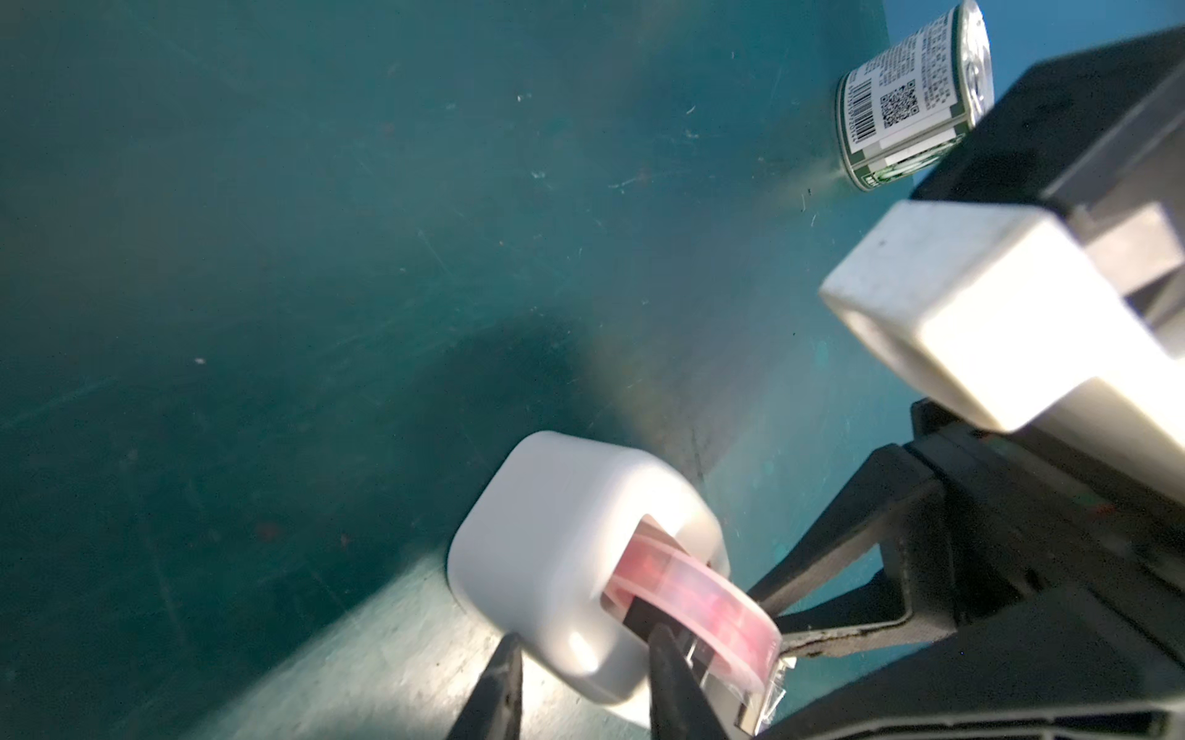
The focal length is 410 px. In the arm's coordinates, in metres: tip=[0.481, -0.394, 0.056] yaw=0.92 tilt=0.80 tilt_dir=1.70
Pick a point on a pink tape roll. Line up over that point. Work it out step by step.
Pink tape roll: at (698, 603)
Going straight down, the gripper lands at: (589, 613)
Offset right in the picture: about 0.022 m
Offset up in the picture: about 0.001 m
Picture right, in the arm's axes = (cos(yaw), sin(yaw)) = (cos(0.92), sin(0.92)) = (0.606, 0.796)
Picture up, in the arm's axes = (-sin(yaw), cos(yaw)) = (-0.796, 0.606)
Move = offset right * picture right + offset up * picture up = 0.022 * (0.606, 0.796) + 0.001 * (-0.796, 0.606) = (0.013, 0.018) m
New position = tip + move = (0.481, -0.394) + (0.013, 0.018) = (0.494, -0.376) m
Length of the move = sqrt(0.013^2 + 0.018^2) = 0.022 m
Lined up already (within 0.02 m)? 0.022 >= 0.02, so no
